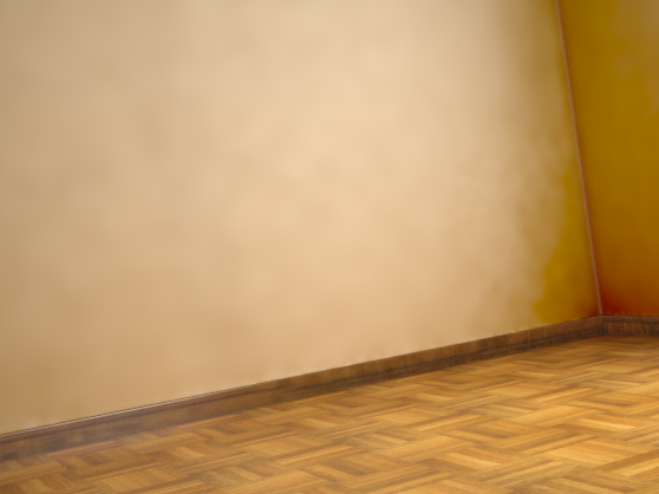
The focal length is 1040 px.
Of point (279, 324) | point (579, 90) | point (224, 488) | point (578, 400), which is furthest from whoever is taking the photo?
point (579, 90)

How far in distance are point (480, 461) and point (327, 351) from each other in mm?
1766

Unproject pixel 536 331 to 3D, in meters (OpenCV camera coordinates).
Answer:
(1.06, 0.43, 5.35)

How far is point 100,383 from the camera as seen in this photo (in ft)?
14.4

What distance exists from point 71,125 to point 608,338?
2.85m

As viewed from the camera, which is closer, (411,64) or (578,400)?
(578,400)

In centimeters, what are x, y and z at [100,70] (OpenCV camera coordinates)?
(-97, -75, 441)

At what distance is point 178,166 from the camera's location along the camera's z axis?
4.55 meters

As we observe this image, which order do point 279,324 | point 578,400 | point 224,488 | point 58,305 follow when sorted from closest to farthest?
1. point 224,488
2. point 578,400
3. point 58,305
4. point 279,324

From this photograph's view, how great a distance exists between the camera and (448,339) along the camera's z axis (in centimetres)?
512

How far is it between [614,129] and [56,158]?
2.75 meters

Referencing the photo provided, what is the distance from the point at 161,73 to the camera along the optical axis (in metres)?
4.52

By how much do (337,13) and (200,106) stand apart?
85 cm

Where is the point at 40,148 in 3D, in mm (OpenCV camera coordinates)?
(-1174, -405, 4293)

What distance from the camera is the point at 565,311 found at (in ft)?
17.8

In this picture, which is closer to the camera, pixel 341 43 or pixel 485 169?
pixel 341 43

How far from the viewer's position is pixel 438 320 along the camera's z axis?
5.10 meters

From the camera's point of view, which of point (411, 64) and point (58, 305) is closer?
point (58, 305)

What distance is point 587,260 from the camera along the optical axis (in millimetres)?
5523

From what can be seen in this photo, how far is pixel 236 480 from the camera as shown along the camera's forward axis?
10.9 ft

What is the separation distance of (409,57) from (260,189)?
1.05 metres

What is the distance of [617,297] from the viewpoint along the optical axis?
17.8 feet

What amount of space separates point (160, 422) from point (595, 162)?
2.58 m
